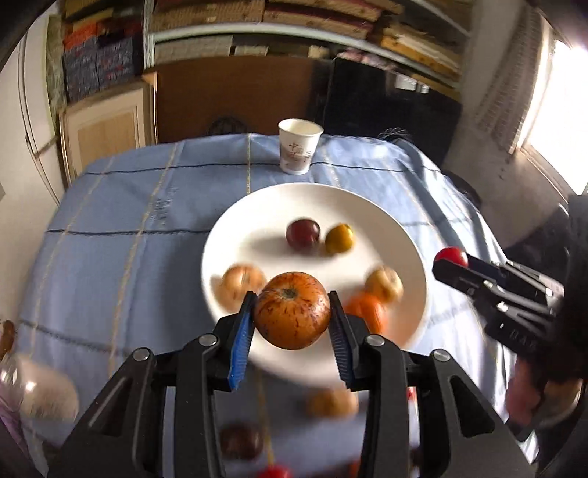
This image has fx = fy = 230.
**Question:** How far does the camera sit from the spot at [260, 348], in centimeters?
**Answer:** I'd say 17.6 centimeters.

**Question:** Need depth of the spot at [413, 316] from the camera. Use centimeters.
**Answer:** Close to 20.9 centimeters.

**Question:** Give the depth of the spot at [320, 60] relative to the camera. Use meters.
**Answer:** Approximately 0.856 meters.

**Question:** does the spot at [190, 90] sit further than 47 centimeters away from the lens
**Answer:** yes

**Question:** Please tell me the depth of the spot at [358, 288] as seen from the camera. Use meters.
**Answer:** That's 0.253 meters.

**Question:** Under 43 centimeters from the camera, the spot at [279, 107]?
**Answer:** no

